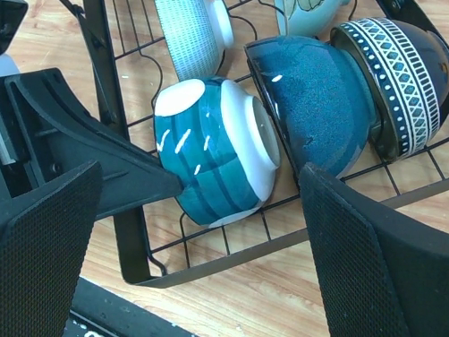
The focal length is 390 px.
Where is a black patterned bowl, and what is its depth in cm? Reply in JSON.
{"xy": [401, 54], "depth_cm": 24.4}
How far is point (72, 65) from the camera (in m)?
0.483
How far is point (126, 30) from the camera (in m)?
0.480
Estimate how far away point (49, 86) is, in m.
0.249
